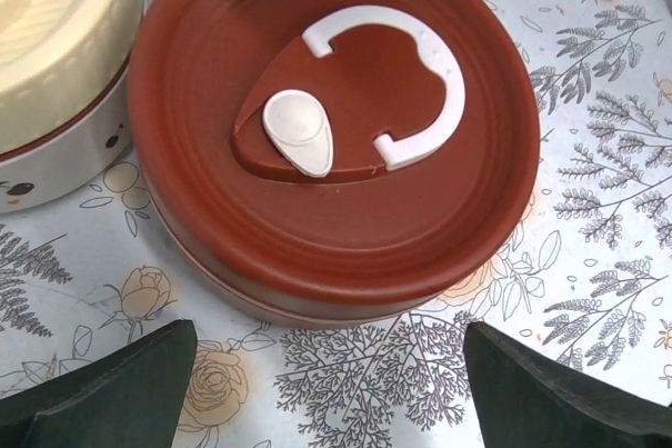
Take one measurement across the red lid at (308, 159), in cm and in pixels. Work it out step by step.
Real size: about 10.3 cm
Edge pixels: (141, 159), (538, 159)
Size in pixels = 538 - 141 = 397 px
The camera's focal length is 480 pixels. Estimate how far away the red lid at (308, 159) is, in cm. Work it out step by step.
Depth = focal length * real size / size in pixels = 480 * 10.3 / 397 = 12.5 cm
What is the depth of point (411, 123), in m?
0.13
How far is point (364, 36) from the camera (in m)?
0.13
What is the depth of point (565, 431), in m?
0.09
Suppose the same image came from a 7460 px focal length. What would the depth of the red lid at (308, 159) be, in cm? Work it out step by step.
Depth = focal length * real size / size in pixels = 7460 * 10.3 / 397 = 193.5 cm
